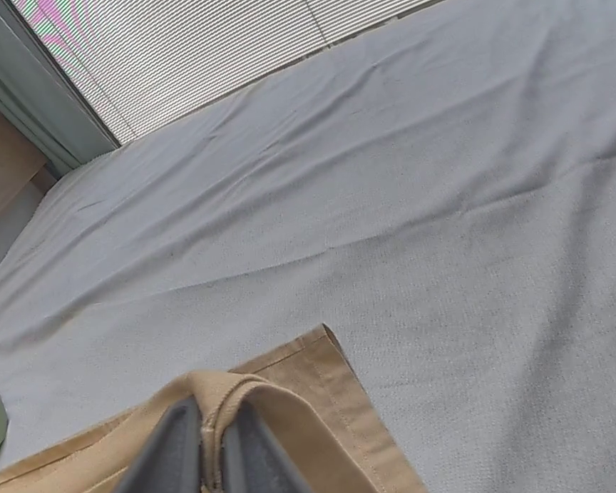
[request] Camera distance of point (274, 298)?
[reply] about 37.0 centimeters
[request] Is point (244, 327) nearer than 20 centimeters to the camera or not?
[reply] no
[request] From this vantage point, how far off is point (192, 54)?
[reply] about 96.7 centimeters
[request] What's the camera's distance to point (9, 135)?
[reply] about 95.3 centimeters
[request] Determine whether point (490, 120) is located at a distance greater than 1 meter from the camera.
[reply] no
